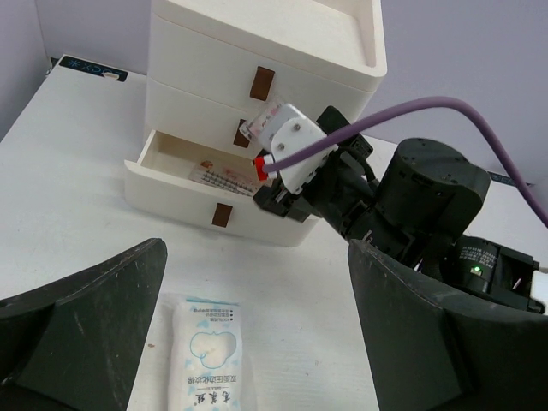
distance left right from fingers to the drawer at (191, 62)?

Just about 8.3 cm left.

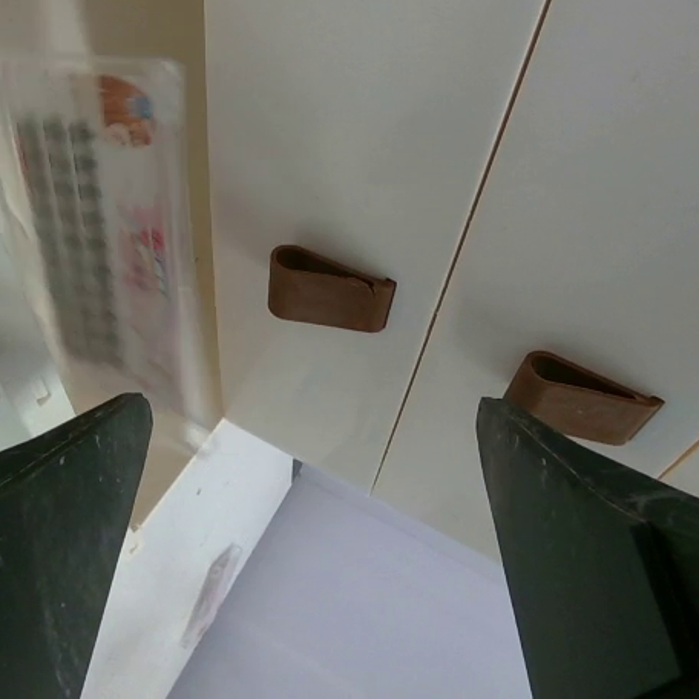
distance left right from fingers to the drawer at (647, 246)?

Just about 7.5 cm right.

